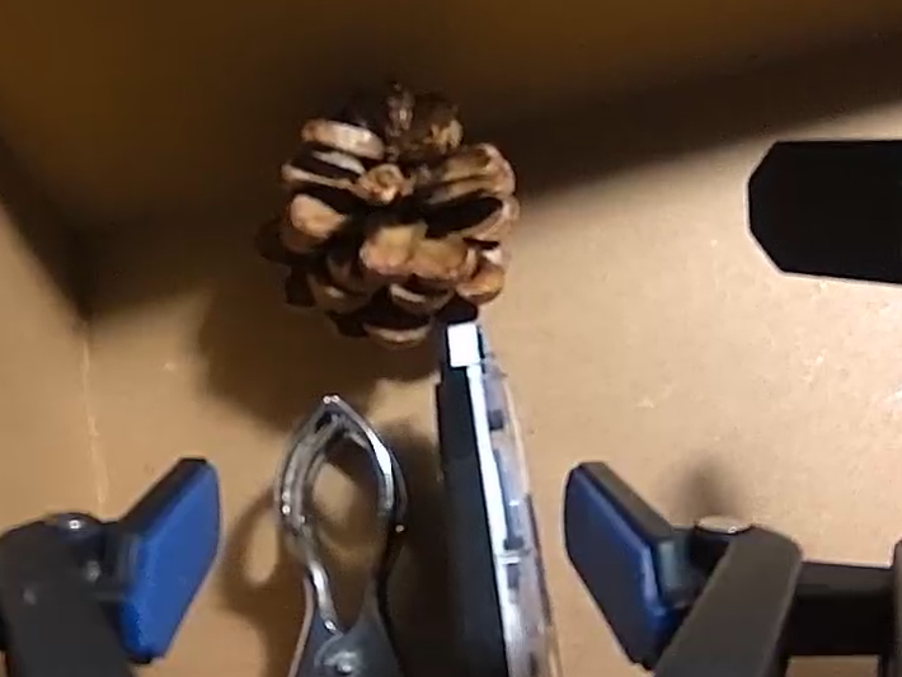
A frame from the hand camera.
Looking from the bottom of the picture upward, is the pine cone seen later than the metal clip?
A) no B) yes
B
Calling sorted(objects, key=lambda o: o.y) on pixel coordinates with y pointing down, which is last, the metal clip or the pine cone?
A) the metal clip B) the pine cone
A
